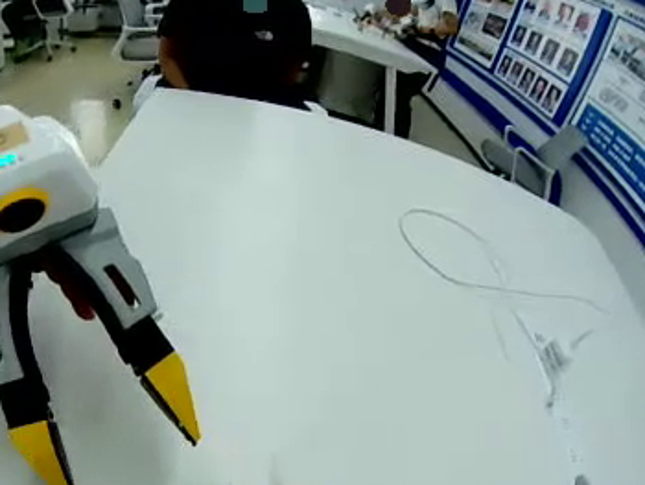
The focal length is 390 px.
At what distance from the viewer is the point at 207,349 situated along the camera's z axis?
0.954ft

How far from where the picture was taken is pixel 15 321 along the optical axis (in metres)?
0.142

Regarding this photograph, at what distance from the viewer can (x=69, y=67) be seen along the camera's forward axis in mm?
2621

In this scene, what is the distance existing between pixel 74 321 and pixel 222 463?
0.548 ft

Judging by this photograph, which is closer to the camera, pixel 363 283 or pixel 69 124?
pixel 363 283

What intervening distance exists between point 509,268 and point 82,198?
58.3 centimetres

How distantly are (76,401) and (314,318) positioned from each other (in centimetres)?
21.7

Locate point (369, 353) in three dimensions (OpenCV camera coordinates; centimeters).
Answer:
(4.5, 9.9, 34.6)

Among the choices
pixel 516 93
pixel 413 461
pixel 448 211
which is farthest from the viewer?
pixel 516 93

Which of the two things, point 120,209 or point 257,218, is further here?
point 257,218

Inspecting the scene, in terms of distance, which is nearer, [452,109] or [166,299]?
[166,299]

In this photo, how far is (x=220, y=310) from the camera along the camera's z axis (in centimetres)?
32.4

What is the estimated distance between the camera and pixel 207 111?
0.621 m

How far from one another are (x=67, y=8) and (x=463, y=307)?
12.984 ft

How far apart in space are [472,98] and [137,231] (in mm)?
3780

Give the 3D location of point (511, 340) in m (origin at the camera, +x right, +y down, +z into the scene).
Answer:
(0.244, 0.108, 0.441)

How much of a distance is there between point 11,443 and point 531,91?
3454 mm

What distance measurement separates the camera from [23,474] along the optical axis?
162mm

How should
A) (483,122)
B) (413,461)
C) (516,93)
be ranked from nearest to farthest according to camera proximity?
(413,461), (516,93), (483,122)

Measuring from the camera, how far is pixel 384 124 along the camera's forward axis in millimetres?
2271

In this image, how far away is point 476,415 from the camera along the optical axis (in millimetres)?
336

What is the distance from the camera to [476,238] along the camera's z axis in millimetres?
591

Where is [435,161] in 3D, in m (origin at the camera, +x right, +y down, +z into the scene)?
(0.237, -0.171, 0.773)
